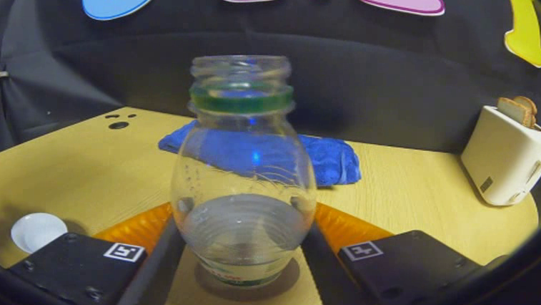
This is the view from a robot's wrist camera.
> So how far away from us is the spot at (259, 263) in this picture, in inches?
About 3.9 inches from the camera.
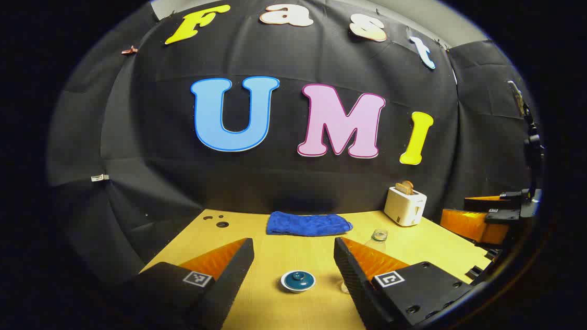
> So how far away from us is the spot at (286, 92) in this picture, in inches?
About 22.1 inches from the camera.
